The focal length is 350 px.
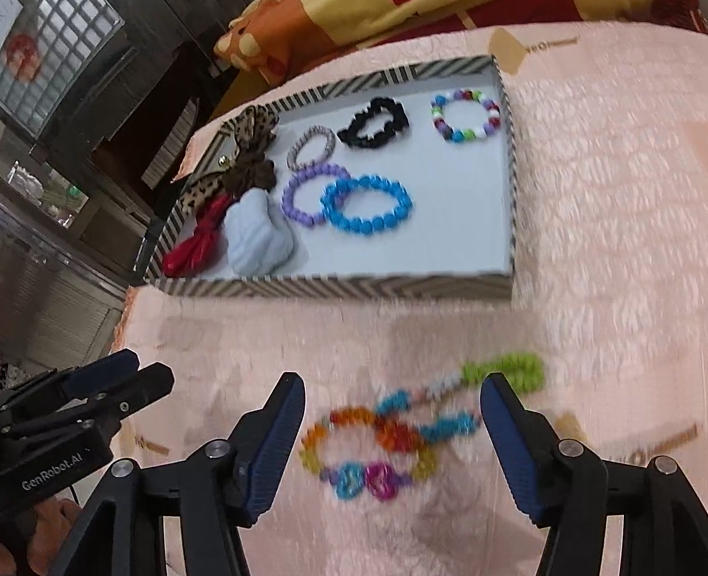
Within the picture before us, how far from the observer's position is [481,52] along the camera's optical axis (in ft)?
0.932

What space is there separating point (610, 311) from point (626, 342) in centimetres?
2.1

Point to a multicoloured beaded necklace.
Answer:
[400, 432]

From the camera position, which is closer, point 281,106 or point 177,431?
point 177,431

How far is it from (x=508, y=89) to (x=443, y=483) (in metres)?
0.323

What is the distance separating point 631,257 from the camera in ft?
0.528

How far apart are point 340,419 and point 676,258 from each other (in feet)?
0.773

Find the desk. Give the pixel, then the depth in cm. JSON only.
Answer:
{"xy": [665, 241], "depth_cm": 15.2}

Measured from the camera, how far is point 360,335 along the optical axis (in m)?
0.216

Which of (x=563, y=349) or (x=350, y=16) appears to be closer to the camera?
(x=563, y=349)

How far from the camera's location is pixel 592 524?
4.3cm

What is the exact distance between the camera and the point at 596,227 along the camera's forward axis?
17.8 cm

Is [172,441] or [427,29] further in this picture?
[427,29]

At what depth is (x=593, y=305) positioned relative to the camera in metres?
0.162

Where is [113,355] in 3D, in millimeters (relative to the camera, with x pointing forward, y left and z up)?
(183, 158, -43)

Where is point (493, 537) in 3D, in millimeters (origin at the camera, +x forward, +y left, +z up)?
(133, -68, -129)

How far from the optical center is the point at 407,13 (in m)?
0.298

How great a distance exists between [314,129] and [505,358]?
285 millimetres

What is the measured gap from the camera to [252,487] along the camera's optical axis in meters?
0.068
